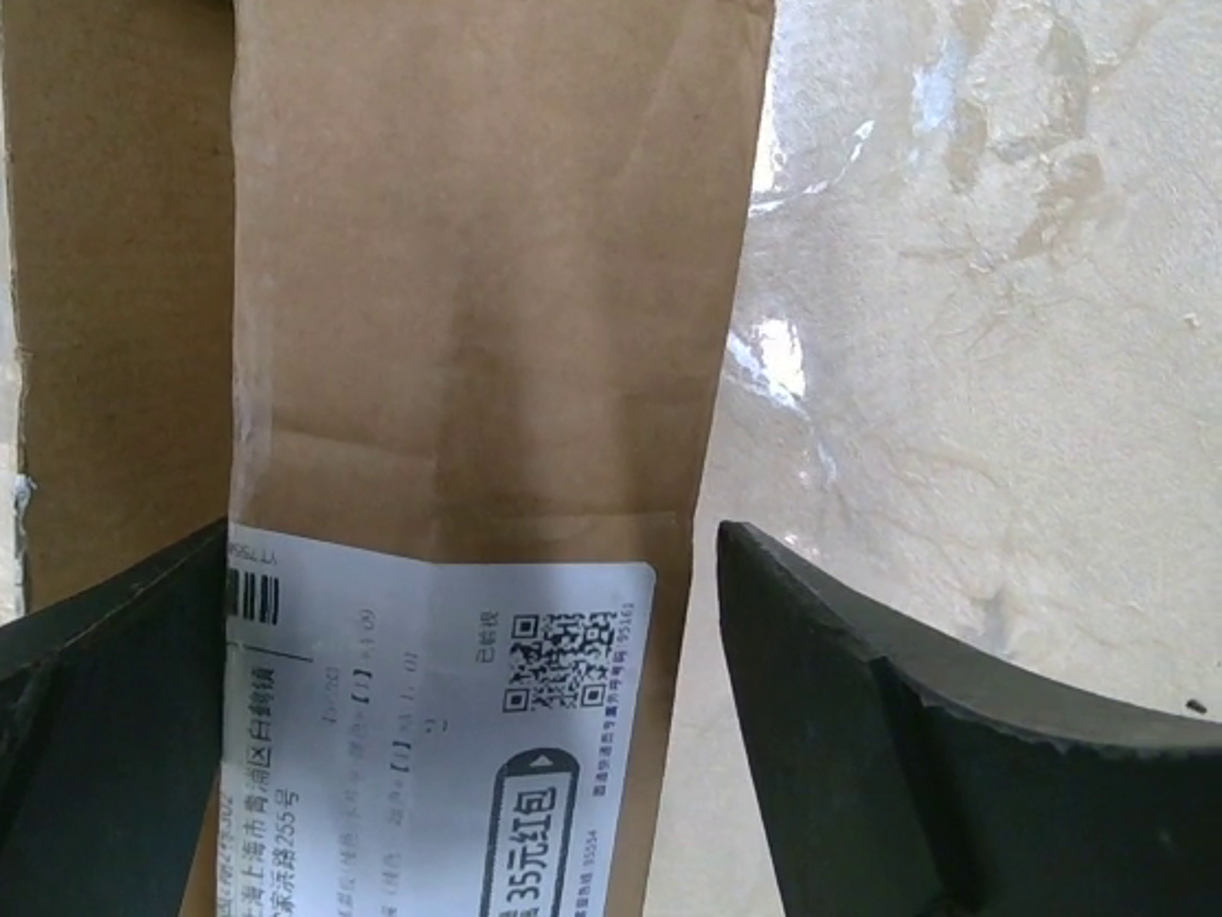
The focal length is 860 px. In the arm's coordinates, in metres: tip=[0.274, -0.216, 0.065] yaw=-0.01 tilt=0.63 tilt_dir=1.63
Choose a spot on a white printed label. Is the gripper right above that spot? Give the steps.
White printed label: pixel (428, 736)
Going straight down, the gripper lands at: (486, 538)
Gap right in the picture ≈ -0.004 m
Gap up in the picture ≈ -0.012 m
Picture right, in the arm's axes = (cos(yaw), sin(yaw)) = (cos(-0.01), sin(-0.01)) = (1.000, -0.010)
Picture up, in the arm's axes = (-sin(yaw), cos(yaw)) = (0.010, 1.000)
Move = gap right × picture right + gap up × picture up = -0.004 × (1.000, -0.010) + (-0.012) × (0.010, 1.000) = (-0.004, -0.012) m
Goal = tip + move = (0.274, -0.216) + (-0.004, -0.012) = (0.270, -0.228) m
Length of the move = √((-0.004)² + (-0.012)²) = 0.013 m
Lined up (within 0.02 m)? 0.013 < 0.02, so yes
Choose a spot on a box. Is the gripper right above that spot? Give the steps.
Box: pixel (117, 38)
Going straight down, the gripper lands at: (486, 538)
Gap right in the picture ≈ -0.054 m
Gap up in the picture ≈ 0.080 m
Picture right, in the arm's axes = (cos(yaw), sin(yaw)) = (cos(-0.01), sin(-0.01)) = (1.000, -0.010)
Picture up, in the arm's axes = (-sin(yaw), cos(yaw)) = (0.010, 1.000)
Move = gap right × picture right + gap up × picture up = -0.054 × (1.000, -0.010) + 0.080 × (0.010, 1.000) = (-0.053, 0.081) m
Goal = tip + move = (0.274, -0.216) + (-0.053, 0.081) = (0.221, -0.135) m
Length of the move = √((-0.053)² + 0.081²) = 0.097 m
Lined up (within 0.02 m)? 0.097 ≥ 0.02, so no
